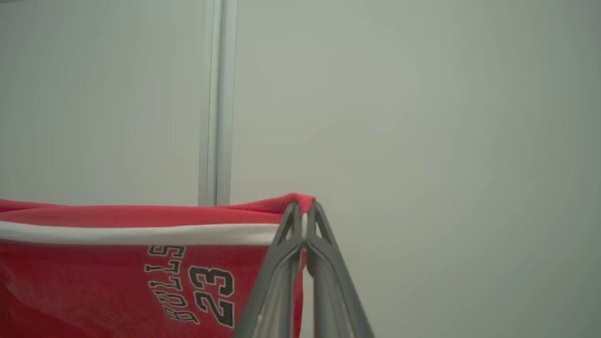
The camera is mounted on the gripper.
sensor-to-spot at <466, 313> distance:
46.2 cm
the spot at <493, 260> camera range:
46.6 cm
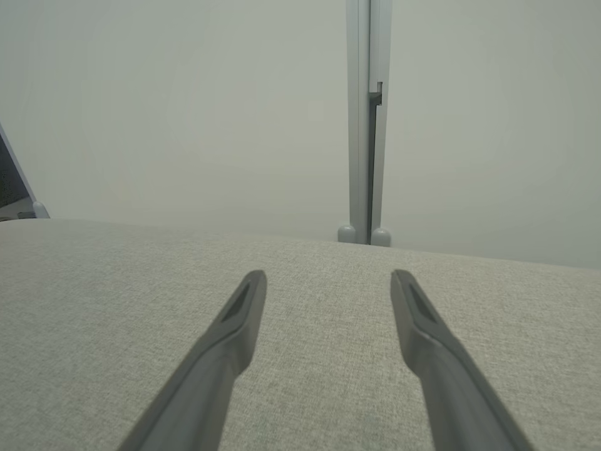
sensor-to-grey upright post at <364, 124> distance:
56.4 cm
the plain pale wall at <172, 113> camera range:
68.9 cm
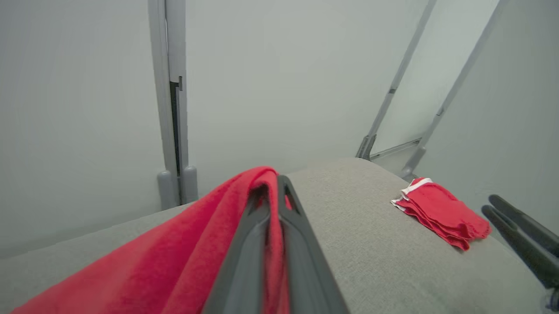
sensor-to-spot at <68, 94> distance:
40.3 cm
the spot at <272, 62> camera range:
63.0 cm
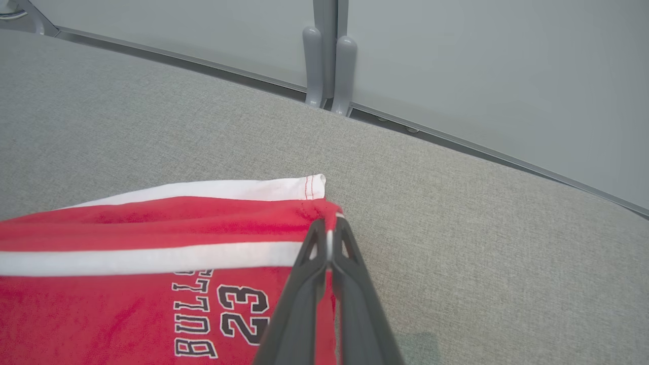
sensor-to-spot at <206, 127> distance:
25.1 cm
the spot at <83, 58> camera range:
30.2 cm
